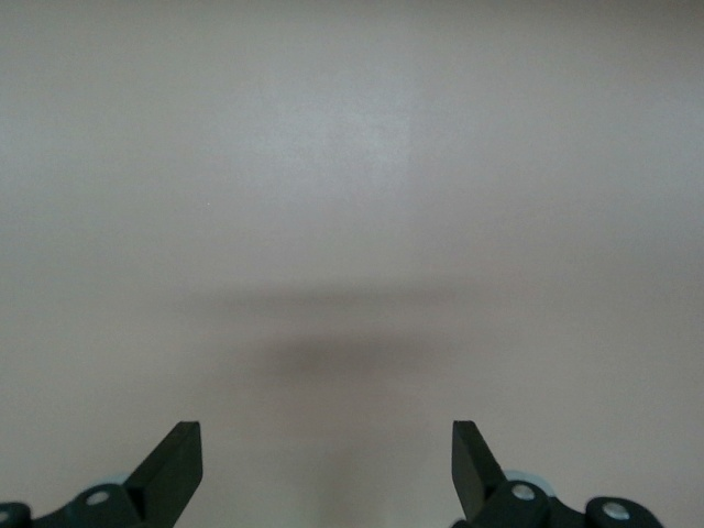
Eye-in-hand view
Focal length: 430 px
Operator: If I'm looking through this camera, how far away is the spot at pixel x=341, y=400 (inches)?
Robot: Roughly 23.9 inches.
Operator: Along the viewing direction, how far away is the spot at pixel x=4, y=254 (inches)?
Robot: I'd estimate 22.2 inches.
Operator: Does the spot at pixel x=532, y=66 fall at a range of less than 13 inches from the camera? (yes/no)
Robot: no
